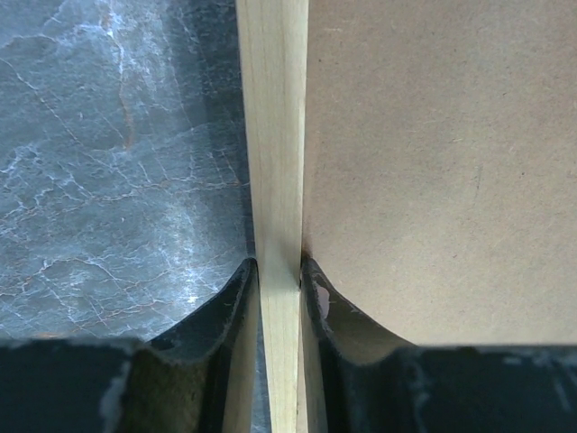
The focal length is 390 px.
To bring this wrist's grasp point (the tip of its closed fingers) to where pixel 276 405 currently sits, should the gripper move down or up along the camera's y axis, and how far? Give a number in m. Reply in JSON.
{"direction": "down", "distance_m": 0.084}

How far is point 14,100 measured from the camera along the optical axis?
0.10 metres

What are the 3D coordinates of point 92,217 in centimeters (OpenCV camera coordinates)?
(-6.6, 0.0, 13.1)

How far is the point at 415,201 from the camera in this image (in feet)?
0.47

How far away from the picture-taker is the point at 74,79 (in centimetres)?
10.0

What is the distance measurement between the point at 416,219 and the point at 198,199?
0.269 feet

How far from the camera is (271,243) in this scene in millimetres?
137

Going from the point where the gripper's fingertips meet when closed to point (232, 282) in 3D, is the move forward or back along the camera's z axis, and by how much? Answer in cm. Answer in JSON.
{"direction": "back", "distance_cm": 3.5}

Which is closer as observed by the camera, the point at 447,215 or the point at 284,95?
the point at 284,95

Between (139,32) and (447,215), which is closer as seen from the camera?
(139,32)

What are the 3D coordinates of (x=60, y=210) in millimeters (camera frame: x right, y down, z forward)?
(-75, -2, 127)

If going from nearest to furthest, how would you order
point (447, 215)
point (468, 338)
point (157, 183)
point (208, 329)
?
point (208, 329) → point (157, 183) → point (447, 215) → point (468, 338)

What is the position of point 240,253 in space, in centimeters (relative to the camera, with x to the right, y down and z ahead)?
(-1.9, 1.5, 15.2)

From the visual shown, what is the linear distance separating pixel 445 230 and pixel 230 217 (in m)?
0.09

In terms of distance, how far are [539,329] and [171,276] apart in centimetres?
20.2

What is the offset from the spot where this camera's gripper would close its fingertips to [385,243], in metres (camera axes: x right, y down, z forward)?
(0.042, -0.008, 0.007)

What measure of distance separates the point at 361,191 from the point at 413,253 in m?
0.04

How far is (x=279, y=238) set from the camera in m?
0.14

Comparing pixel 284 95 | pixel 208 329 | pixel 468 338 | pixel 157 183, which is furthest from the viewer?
pixel 468 338

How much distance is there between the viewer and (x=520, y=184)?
14.7cm

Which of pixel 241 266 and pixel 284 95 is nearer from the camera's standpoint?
pixel 284 95

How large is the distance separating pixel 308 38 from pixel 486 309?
0.17m

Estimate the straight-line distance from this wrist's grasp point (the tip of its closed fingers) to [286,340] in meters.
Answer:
0.04

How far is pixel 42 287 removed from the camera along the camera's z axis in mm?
150

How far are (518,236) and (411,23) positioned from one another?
0.363 ft

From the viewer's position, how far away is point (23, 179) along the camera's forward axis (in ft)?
0.38

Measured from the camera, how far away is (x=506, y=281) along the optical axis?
0.19 meters
